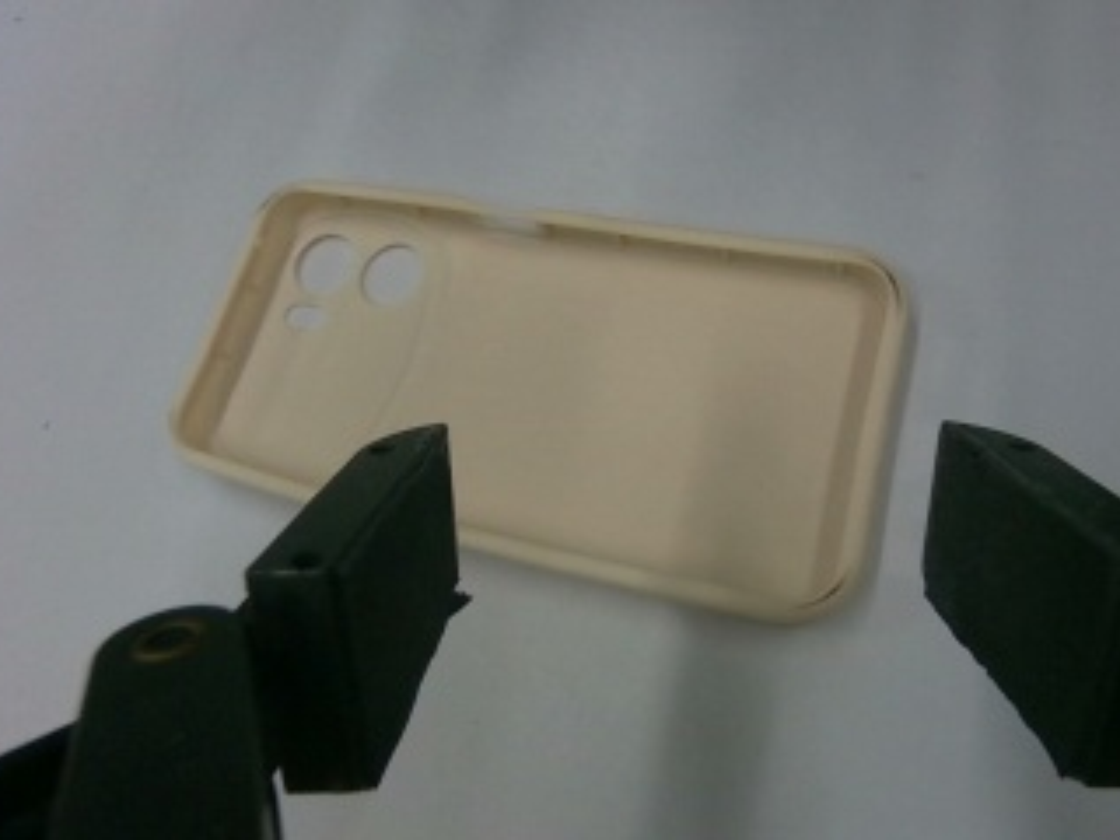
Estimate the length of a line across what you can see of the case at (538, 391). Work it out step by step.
Actual span ≈ 8.6 cm
Endpoints: (504, 553), (576, 218)
Apparent span = √((576 - 504)² + (553 - 218)²) = 343 px
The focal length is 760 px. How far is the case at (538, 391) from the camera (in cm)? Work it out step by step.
Depth = focal length · actual span / apparent span = 760 · 8.6 / 343 = 19.1 cm
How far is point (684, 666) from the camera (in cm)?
16.0
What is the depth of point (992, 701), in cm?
14.7
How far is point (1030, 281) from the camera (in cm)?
17.0
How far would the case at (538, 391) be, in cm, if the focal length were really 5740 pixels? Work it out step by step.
Depth = focal length · actual span / apparent span = 5740 · 8.6 / 343 = 143.9 cm
